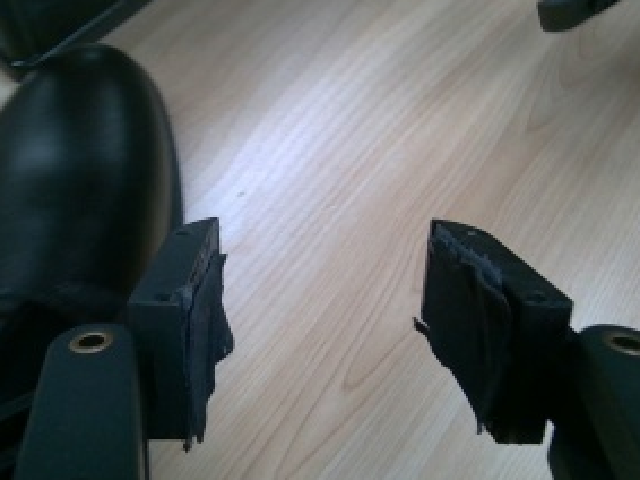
Q: In this picture, how far from the camera is the spot at pixel column 500, row 266? Tell me briefly.
A: In camera coordinates, the spot at pixel column 500, row 266 has a depth of 8.4 cm.
Q: Along the viewing direction, how far away is the spot at pixel column 252, row 433? Tell me briefly.
A: The spot at pixel column 252, row 433 has a depth from the camera of 20.0 cm.
Q: What's the camera depth reading for the spot at pixel column 93, row 388? Tell me briefly.
A: In camera coordinates, the spot at pixel column 93, row 388 has a depth of 5.8 cm.
